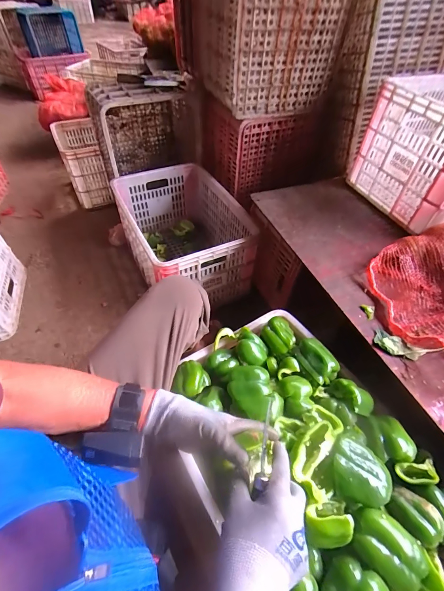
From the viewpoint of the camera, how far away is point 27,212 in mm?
1379

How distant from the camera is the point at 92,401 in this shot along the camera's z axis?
0.348 meters

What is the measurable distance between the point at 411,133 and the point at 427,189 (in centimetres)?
14.7

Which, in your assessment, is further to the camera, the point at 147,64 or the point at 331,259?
the point at 147,64

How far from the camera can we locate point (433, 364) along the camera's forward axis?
0.559m

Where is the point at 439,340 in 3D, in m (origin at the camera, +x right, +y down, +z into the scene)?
(0.404, 0.083, 0.546)

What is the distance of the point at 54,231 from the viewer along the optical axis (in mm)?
1369

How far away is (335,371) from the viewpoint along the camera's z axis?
0.577m

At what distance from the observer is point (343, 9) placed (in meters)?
0.758

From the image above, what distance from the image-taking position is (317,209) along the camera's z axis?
2.901 ft

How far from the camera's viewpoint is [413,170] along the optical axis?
755 mm

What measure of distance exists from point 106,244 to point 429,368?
1.206m

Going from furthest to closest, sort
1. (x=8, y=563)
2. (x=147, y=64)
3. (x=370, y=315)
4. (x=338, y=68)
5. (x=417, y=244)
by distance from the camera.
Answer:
(x=147, y=64)
(x=338, y=68)
(x=417, y=244)
(x=370, y=315)
(x=8, y=563)

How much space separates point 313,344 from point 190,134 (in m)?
1.082

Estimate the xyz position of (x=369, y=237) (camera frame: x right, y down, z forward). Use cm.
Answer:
(39.3, -15.6, 78.5)

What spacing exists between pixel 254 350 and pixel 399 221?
23.38 inches

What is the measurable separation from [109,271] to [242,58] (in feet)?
2.753

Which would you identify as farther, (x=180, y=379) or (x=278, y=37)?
(x=278, y=37)

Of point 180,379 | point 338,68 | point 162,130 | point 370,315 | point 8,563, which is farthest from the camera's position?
point 162,130

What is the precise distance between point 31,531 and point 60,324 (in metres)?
0.908

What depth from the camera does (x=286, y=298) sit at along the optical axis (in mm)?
921

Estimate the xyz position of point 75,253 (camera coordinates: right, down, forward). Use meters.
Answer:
(-0.632, -0.180, 1.268)

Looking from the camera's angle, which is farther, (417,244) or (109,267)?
(109,267)
